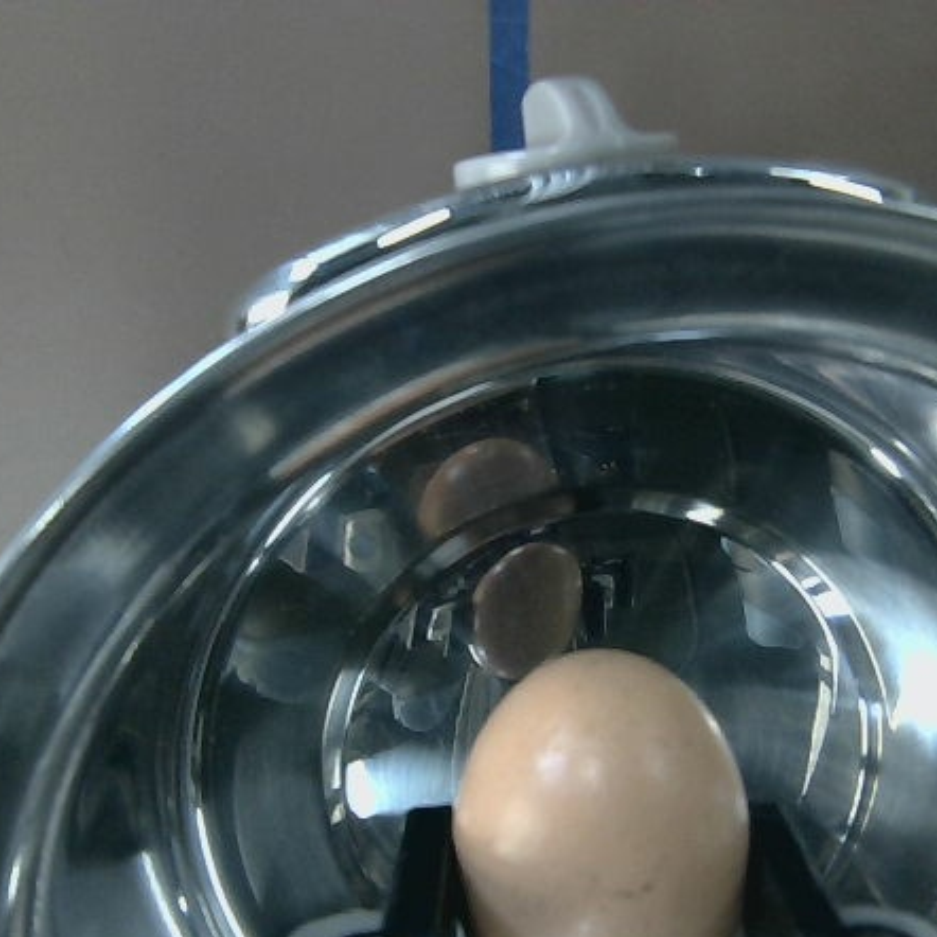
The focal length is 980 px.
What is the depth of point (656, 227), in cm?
12.7
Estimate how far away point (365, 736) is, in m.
0.230
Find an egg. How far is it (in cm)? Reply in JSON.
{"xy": [603, 827], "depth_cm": 13.2}
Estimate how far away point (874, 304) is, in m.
0.136
